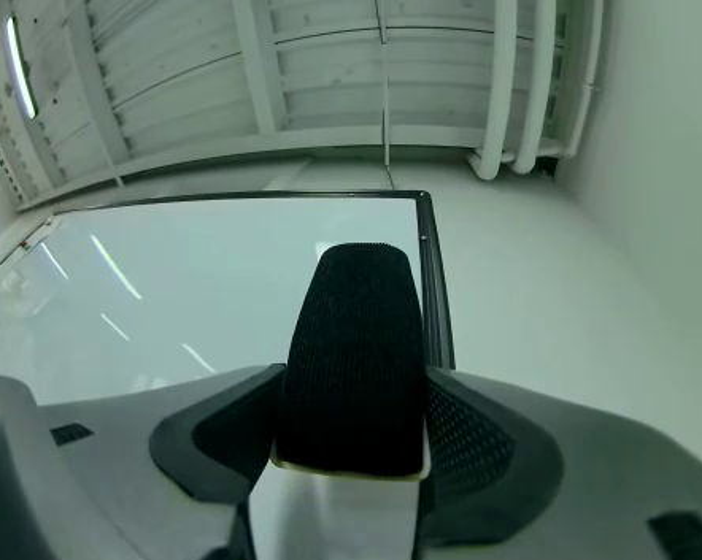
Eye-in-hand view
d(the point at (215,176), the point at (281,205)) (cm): 138
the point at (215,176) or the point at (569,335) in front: point at (569,335)
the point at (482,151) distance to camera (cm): 103
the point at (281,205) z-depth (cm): 32
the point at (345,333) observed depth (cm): 11
